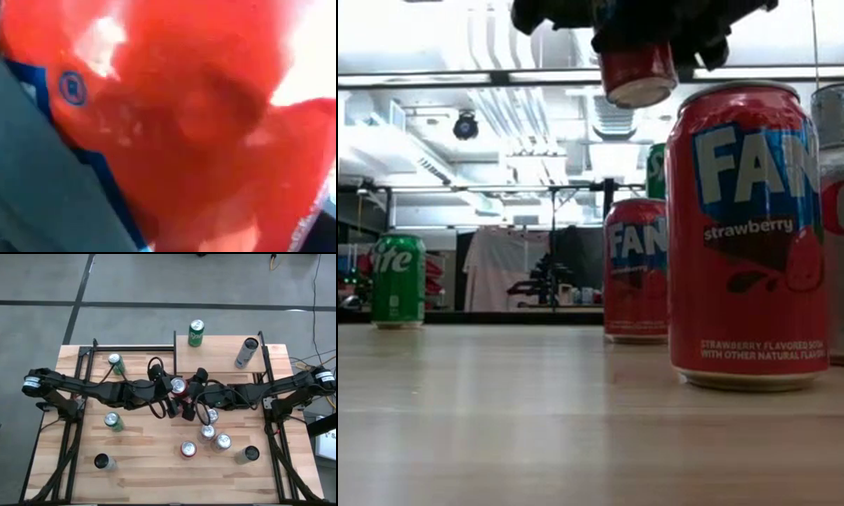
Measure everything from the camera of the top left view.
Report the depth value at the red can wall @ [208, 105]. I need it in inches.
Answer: 2.0 inches
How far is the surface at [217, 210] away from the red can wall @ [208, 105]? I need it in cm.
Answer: 2.1 centimetres
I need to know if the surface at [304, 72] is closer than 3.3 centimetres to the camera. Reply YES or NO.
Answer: NO
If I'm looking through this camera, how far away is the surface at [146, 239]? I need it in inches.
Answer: 2.4 inches
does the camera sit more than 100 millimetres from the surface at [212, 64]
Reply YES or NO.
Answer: NO
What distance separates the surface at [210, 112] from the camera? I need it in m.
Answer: 0.050 metres
